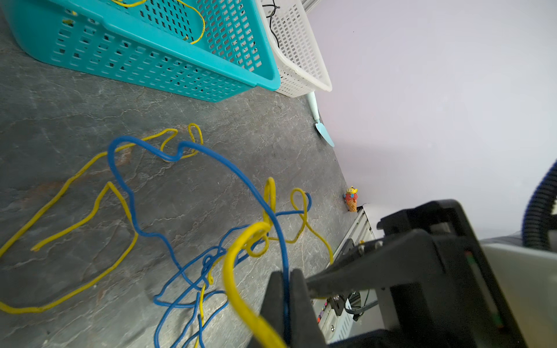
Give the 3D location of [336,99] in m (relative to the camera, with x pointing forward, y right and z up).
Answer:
(0.720, 0.198, 0.248)

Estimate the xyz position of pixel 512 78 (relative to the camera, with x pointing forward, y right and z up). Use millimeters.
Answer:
(491, 580, 219)

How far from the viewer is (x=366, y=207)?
2.390 feet

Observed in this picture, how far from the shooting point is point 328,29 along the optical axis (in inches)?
27.54

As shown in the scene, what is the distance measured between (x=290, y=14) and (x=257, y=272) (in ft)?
2.003

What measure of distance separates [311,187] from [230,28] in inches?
13.09

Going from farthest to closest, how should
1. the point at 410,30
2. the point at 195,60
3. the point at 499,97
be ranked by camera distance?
the point at 410,30 > the point at 499,97 > the point at 195,60

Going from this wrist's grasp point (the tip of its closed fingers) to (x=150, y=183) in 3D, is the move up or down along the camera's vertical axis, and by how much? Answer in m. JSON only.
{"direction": "up", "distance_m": 0.039}

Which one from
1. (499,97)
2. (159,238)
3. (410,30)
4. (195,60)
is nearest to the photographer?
(195,60)

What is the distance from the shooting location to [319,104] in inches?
29.50

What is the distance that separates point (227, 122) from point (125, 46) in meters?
0.169

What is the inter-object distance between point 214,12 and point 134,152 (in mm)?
258

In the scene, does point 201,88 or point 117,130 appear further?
point 201,88

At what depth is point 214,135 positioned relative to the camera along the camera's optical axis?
0.295 meters

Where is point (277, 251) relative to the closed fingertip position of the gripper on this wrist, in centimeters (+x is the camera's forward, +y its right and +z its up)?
(22.6, -0.7, -7.1)

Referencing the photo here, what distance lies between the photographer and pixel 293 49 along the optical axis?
547 millimetres

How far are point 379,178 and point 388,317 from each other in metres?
0.623

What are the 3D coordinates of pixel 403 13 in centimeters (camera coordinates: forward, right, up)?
(58.3, 36.0, 44.1)

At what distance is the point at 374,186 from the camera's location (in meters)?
0.700

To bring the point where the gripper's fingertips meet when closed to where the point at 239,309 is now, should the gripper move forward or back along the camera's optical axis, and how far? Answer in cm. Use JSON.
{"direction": "back", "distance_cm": 2.4}

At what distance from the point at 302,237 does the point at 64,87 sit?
1.210 feet

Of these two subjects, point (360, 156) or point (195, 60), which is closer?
point (195, 60)

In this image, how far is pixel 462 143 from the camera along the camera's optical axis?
560 mm

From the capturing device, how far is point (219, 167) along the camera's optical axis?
0.929ft

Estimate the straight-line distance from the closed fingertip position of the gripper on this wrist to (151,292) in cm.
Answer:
15.6

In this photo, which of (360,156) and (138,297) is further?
(360,156)

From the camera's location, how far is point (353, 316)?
44.0cm
